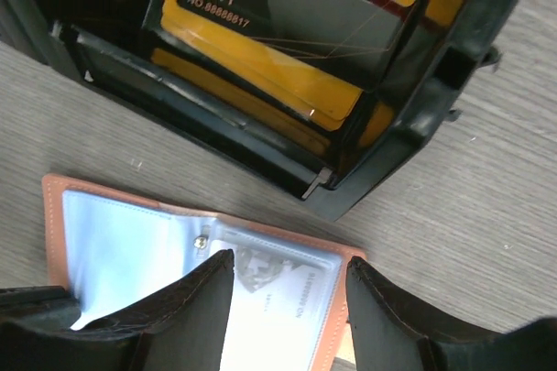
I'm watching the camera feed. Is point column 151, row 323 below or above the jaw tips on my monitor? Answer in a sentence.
Point column 151, row 323 appears below the jaw tips in the image.
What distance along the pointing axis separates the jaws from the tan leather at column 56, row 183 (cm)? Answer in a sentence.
Moving straight along its axis, the tool tip reaches the level of the tan leather at column 56, row 183 after 4.0 centimeters.
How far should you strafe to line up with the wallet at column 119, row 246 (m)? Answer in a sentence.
In the left-right direction, the wallet at column 119, row 246 is displaced from the claw by 0.083 meters left.
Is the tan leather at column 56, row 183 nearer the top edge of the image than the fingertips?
Yes.
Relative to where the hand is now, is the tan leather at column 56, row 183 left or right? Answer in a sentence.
Aligning the TCP with the tan leather at column 56, row 183 requires a shift to the left.
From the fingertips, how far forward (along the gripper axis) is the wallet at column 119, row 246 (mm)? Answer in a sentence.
The forward offset of the wallet at column 119, row 246 from the gripper's fingertips along the gripper's axis is 19 millimeters.
